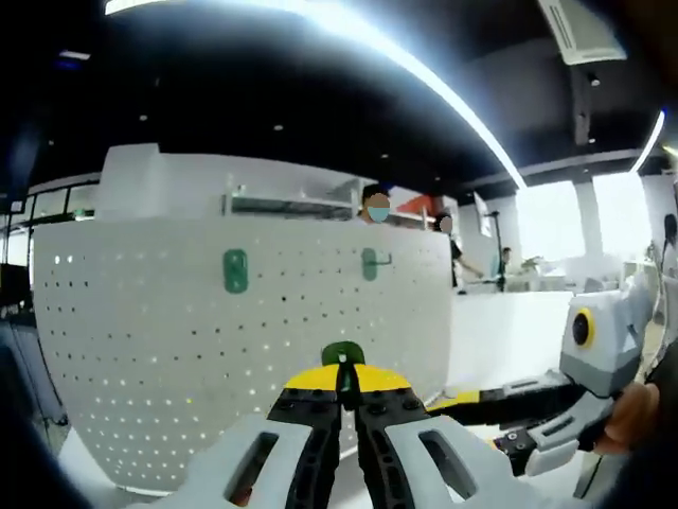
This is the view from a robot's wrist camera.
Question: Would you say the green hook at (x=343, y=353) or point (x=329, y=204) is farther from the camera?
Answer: Point (x=329, y=204).

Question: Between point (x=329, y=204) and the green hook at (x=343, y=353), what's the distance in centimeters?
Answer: About 257.1 cm.

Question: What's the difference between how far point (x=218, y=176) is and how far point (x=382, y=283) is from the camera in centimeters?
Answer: About 194.9 cm.

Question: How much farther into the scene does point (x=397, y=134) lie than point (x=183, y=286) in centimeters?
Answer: About 251.4 cm.

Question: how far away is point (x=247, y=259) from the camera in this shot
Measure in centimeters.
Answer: About 22.1 cm.

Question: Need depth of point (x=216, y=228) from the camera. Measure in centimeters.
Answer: About 20.2 cm.

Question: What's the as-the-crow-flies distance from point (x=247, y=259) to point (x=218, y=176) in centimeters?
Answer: About 268.1 cm.

